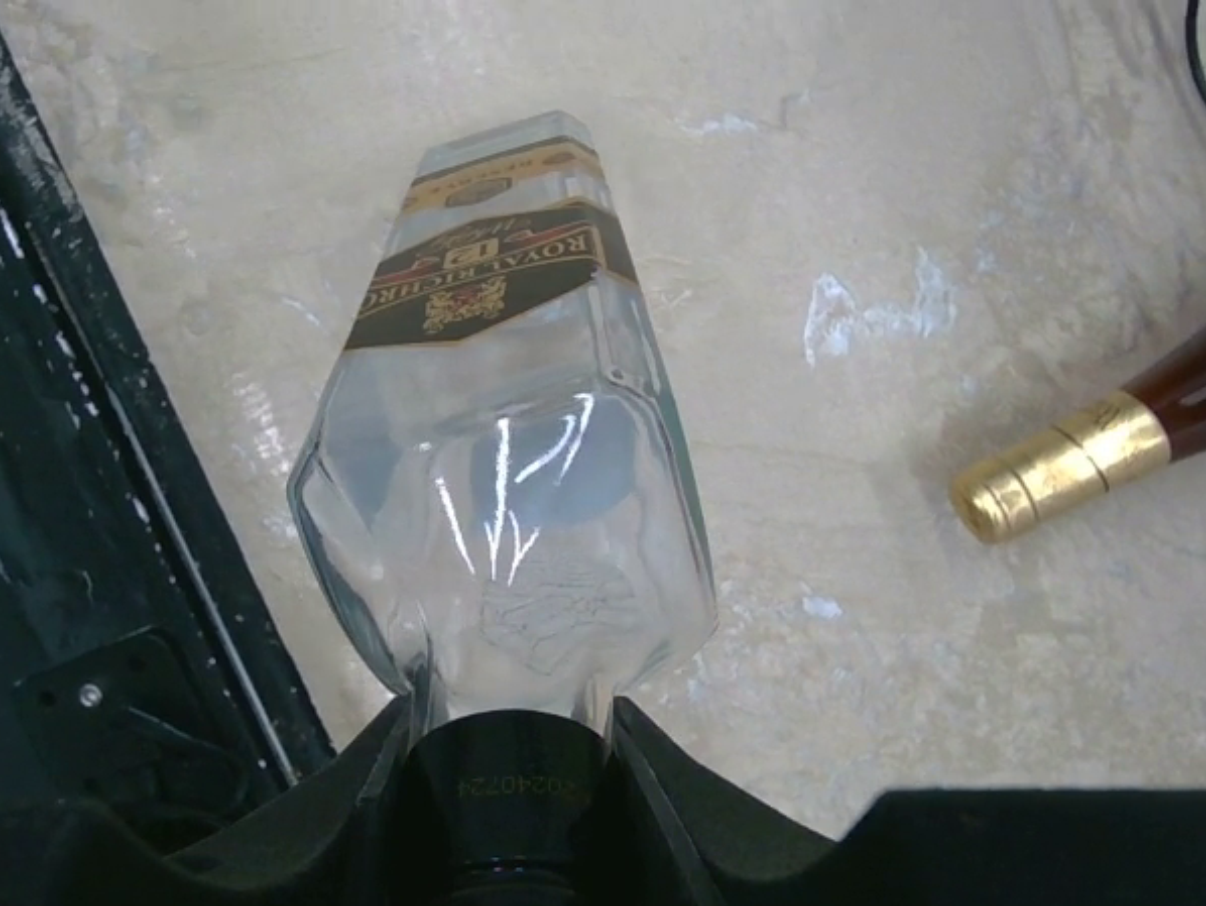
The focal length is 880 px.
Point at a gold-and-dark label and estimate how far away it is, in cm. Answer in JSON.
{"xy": [503, 263], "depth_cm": 17.7}
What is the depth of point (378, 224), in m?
0.327
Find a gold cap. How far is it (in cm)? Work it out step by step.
Position in the image: (1102, 444)
Endpoints: (1041, 433), (1077, 503)
Size in pixels = √((1077 − 1041)² + (503 − 433)²) = 79 px
True size ≈ 2.6 cm
Distance from the camera = focal length × true size / size in pixels = 880 × 2.6 / 79 = 29.0 cm
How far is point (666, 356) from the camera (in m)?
0.333
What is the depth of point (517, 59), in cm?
31.6
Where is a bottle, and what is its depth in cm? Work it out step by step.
Position in the image: (491, 489)
Endpoints: (290, 504), (670, 393)
Size in pixels = √((670 − 290)² + (504 − 393)²) = 396 px
True size ≈ 6.4 cm
Distance from the camera = focal length × true size / size in pixels = 880 × 6.4 / 396 = 14.2 cm
